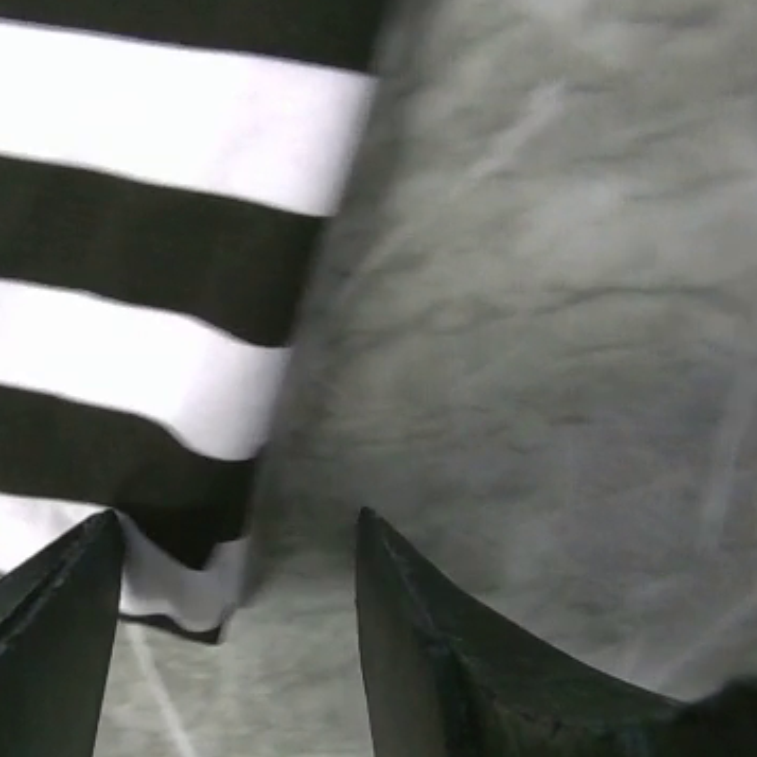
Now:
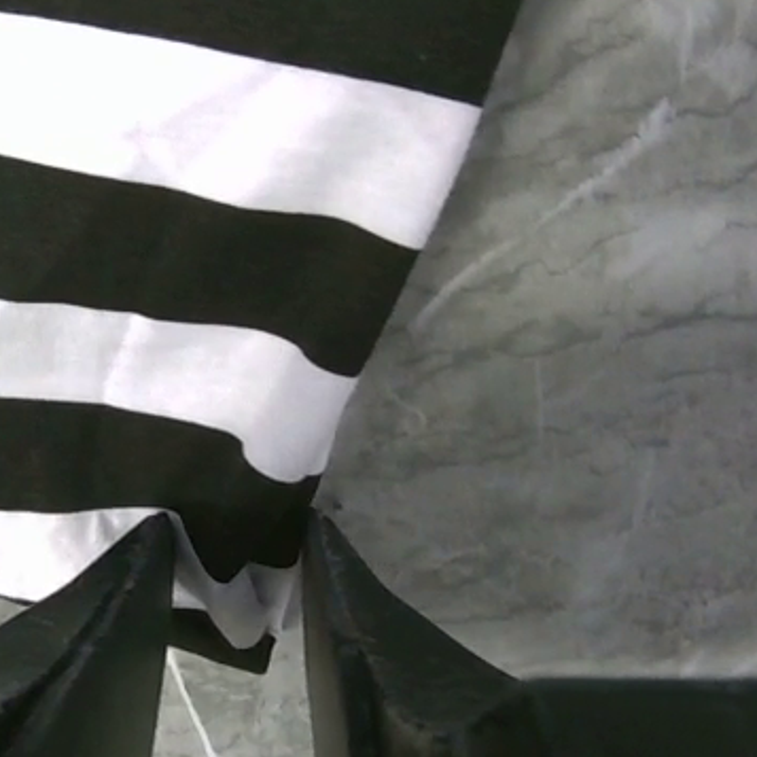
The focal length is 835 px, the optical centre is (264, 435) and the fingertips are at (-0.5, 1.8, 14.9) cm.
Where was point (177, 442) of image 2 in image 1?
[116, 420]
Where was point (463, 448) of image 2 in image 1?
[390, 427]
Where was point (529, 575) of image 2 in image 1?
[463, 556]
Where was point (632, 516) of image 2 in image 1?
[559, 495]
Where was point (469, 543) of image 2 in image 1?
[403, 523]
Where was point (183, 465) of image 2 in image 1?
[123, 443]
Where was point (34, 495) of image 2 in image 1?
out of view
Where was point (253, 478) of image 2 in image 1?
[192, 459]
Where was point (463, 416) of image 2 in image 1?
[387, 395]
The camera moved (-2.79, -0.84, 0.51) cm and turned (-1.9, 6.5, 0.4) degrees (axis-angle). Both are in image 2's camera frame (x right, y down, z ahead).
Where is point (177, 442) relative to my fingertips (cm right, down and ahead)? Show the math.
Same point in image 1: (116, 420)
Lens distortion: small
With the camera's turn undone = (116, 420) rotated by (1.9, -6.5, -0.4) degrees = (15, 393)
Parallax in x = 15 - 177 = -162 px
Pixels from centre = 15 - 264 = -249 px
Depth = (focal length · move right - pixels from centre · move ahead) / parallax = (835 · (-2.79) - (-249) · 0.51) / (-162) = (-2329.65 - (-126.99)) / (-162) = -2202.66 / (-162) = 13.6 cm
Right of the camera = (x - centre x) · depth / focal length = (177 - 264) · 13.6 / 835 = -1.4 cm
Down from the camera = (y - centre y) · depth / focal length = (442 - 435) · 13.6 / 835 = 0.1 cm
Offset = (right, down, depth) - fingertips = (-1.4, 0.1, 13.6) - (-0.5, 1.8, 14.9) = (-0.9, -1.7, -1.3) cm
Is that point where the fingertips would close? no
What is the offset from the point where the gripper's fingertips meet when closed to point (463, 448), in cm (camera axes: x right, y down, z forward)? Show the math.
Same point in image 1: (390, 427)
Lens distortion: small
With the camera's turn undone = (390, 427) rotated by (1.9, -6.5, -0.4) degrees = (294, 399)
Parallax in x = 294 - 463 = -169 px
Pixels from centre = 294 - 264 = 30 px
Depth = (focal length · move right - pixels from centre · move ahead) / parallax = (835 · (-2.79) - 30 · 0.51) / (-169) = (-2329.65 - 15.3) / (-169) = -2344.95 / (-169) = 13.9 cm
Right of the camera = (x - centre x) · depth / focal length = (463 - 264) · 13.9 / 835 = 3.3 cm
Down from the camera = (y - centre y) · depth / focal length = (448 - 435) · 13.9 / 835 = 0.2 cm
Offset = (right, down, depth) - fingertips = (3.3, 0.2, 13.9) - (-0.5, 1.8, 14.9) = (3.8, -1.6, -1.0) cm
Is that point where the fingertips would close? maybe
